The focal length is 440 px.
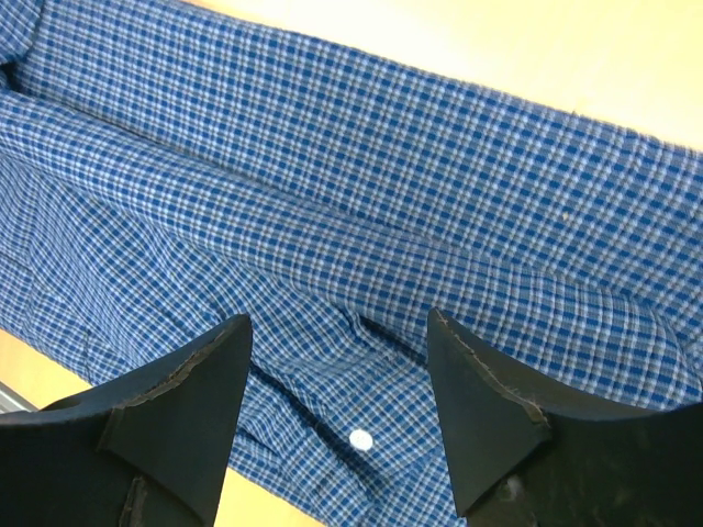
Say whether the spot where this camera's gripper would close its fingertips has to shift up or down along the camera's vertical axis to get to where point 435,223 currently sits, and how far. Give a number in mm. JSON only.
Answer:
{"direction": "up", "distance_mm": 39}

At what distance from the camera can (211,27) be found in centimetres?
20.7

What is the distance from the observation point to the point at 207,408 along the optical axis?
103mm

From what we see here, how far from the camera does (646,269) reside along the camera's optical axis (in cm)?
17.6

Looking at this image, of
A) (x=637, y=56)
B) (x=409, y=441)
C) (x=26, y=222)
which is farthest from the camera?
(x=26, y=222)

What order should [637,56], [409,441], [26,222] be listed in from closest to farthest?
1. [637,56]
2. [409,441]
3. [26,222]

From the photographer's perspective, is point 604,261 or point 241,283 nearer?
point 604,261

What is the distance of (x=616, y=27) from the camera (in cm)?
16.5

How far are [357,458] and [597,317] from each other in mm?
144

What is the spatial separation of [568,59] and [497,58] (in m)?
0.03

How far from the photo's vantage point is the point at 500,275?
18.9 cm

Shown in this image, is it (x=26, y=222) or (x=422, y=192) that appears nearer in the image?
(x=422, y=192)

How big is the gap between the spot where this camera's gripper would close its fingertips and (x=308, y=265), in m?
0.05

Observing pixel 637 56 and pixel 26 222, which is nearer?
pixel 637 56

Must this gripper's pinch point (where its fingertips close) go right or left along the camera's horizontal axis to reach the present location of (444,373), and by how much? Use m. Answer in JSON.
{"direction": "right", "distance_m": 0.031}

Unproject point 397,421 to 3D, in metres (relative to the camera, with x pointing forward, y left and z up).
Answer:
(0.226, -0.023, -0.081)

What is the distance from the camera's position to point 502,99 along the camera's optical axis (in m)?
0.18

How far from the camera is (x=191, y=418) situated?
9.4 centimetres

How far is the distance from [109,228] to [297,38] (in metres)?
0.15

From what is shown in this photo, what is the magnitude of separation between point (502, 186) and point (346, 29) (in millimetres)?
101

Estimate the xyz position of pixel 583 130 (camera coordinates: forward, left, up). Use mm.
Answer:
(174, -93, 55)

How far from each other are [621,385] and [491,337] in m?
0.06

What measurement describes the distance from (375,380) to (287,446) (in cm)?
6.5

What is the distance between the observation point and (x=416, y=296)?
187mm

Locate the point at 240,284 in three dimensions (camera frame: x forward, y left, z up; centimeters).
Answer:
(23.6, 6.2, -1.0)

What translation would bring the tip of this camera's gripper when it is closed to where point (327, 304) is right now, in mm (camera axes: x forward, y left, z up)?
(73, 8, 0)

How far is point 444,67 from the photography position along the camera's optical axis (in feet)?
0.62
